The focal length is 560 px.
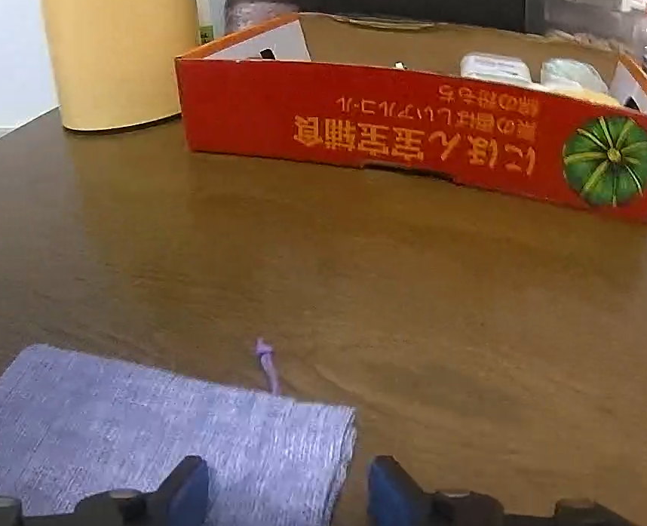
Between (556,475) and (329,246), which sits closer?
(556,475)

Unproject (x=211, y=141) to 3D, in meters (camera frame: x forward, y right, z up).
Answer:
(0.390, -0.078, 0.088)

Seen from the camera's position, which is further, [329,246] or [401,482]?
[329,246]

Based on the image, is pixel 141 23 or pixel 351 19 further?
pixel 351 19

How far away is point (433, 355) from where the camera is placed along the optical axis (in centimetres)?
21.7

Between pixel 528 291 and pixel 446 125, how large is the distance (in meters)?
0.122

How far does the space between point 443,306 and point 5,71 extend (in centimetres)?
106.6

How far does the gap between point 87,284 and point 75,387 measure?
0.077m

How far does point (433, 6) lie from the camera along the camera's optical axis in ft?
1.823

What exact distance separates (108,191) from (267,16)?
38.2 centimetres

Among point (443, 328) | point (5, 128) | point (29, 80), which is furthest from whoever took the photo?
point (5, 128)

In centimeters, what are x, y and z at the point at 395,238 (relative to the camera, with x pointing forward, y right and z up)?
(29.2, 3.7, 1.3)

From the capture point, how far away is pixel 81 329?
0.233 meters

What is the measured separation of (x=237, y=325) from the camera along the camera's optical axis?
0.235 m

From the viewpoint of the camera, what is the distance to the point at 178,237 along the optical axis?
297mm

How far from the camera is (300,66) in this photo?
335 millimetres

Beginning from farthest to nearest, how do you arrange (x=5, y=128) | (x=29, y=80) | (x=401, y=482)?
(x=5, y=128)
(x=29, y=80)
(x=401, y=482)

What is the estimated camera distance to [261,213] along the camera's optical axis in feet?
1.038

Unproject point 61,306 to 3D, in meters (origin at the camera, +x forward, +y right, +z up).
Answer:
(0.248, -0.125, -0.019)

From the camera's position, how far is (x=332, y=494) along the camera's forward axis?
0.523ft

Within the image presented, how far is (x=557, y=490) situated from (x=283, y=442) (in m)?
0.092

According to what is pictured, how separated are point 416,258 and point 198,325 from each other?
0.110m

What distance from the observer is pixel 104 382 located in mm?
202
